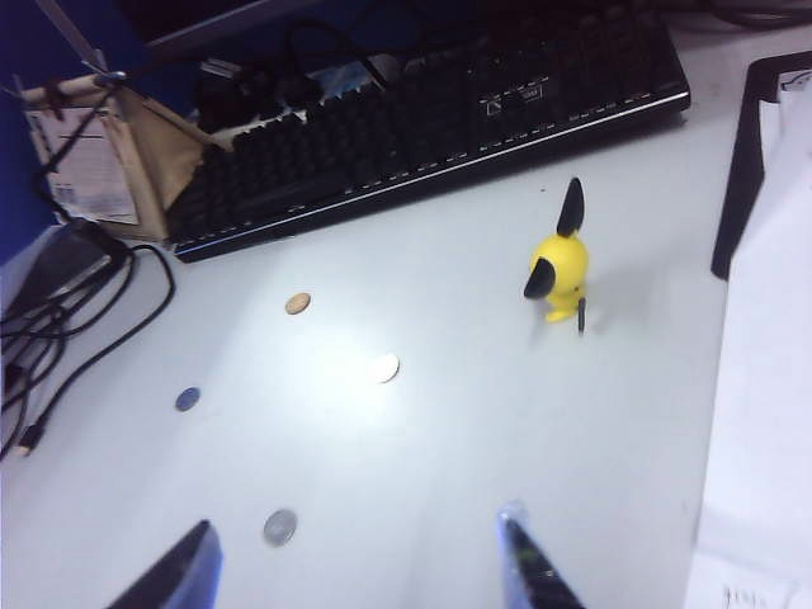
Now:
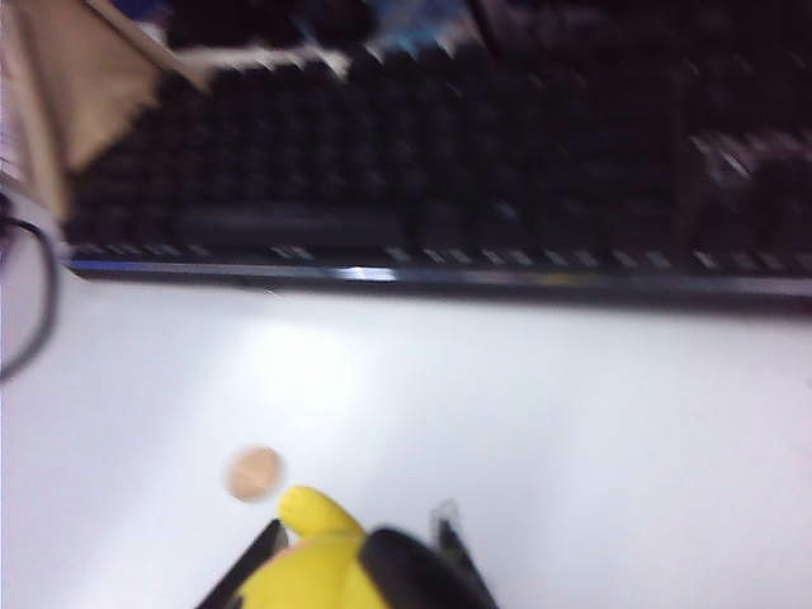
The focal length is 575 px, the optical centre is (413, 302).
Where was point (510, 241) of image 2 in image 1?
[397, 167]
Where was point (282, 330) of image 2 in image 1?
[299, 249]
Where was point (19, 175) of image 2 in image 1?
[136, 221]
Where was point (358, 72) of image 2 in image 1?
[314, 115]
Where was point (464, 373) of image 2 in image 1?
[390, 236]
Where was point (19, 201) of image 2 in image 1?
[133, 240]
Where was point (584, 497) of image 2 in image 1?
[443, 260]
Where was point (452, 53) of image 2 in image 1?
[361, 92]
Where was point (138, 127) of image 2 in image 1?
[198, 176]
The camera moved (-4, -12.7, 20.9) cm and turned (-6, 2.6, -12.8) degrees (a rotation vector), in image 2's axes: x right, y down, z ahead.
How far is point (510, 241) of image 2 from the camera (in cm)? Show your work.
Same point in image 1: (397, 167)
Lens distortion: small
With the camera's turn undone = (397, 167) rotated by (6, -2.6, 12.8) degrees = (408, 99)
Shift in y = 99 - 241 = -142 px
Pixels from centre = 99 - 302 = -203 px
Depth = (focal length * move down - pixels from centre * move ahead) / shift = (575 * (-12.7) - (-203) * 20.9) / (-142) = (-7302.5 - (-4242.7)) / (-142) = -3059.8 / (-142) = 21.5 cm
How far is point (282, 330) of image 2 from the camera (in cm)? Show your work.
Same point in image 1: (299, 249)
Lens distortion: small
With the camera's turn undone = (299, 249) rotated by (6, -2.6, 12.8) degrees = (291, 159)
Shift in y = 159 - 330 = -171 px
Pixels from centre = 159 - 302 = -143 px
Depth = (focal length * move down - pixels from centre * move ahead) / shift = (575 * (-12.7) - (-143) * 20.9) / (-171) = (-7302.5 - (-2988.7)) / (-171) = -4313.8 / (-171) = 25.2 cm
